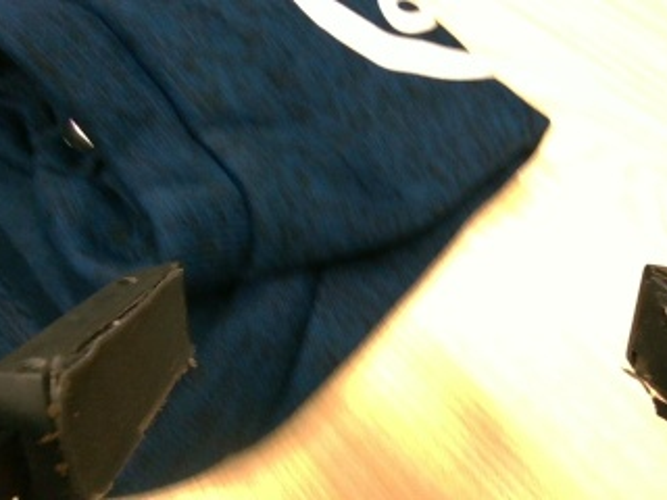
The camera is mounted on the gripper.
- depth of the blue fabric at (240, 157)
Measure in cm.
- 15.4 centimeters
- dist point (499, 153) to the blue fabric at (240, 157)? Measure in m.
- 0.092 meters
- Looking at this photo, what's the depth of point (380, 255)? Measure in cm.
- 15.2 centimeters
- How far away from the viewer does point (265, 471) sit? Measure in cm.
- 12.8 centimeters
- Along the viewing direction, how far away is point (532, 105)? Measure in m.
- 0.175 meters
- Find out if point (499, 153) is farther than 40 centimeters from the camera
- No
